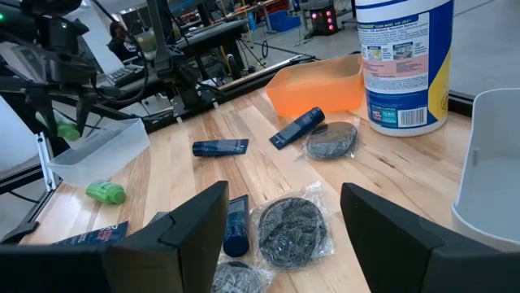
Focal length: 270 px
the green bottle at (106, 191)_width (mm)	35
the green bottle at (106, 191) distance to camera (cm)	46
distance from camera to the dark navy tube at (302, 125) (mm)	461
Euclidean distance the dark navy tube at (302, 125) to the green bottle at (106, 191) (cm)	36
